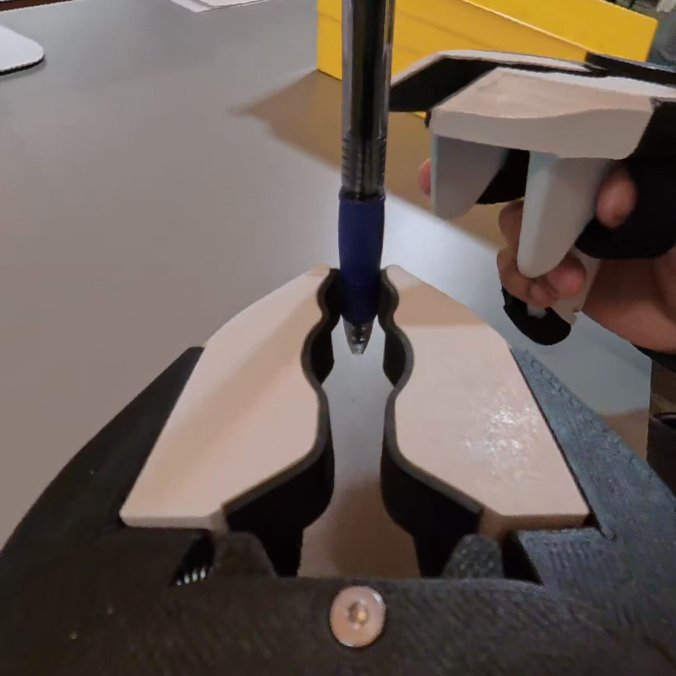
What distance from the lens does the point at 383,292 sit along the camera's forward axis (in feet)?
0.393

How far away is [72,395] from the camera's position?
19.7 cm

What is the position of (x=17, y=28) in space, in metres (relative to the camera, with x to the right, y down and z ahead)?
(-0.265, -0.261, 0.382)

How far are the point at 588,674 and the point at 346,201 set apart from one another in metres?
0.089

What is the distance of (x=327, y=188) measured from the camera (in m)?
0.318

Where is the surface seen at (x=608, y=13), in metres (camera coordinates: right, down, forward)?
(0.280, -0.336, 0.428)

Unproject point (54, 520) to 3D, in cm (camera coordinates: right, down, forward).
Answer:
(-3.8, 2.4, 6.8)

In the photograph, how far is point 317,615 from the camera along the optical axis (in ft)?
0.174

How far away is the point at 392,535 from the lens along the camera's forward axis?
0.183 meters

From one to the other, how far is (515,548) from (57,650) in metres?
0.055

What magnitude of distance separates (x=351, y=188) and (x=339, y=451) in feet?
0.419

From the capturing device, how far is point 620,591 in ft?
0.184

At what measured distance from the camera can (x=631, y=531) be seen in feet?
0.202

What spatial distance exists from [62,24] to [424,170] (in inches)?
16.07

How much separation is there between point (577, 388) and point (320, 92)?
1.111 feet

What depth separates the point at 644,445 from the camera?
0.227m

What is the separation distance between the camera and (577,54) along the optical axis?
30.6 cm
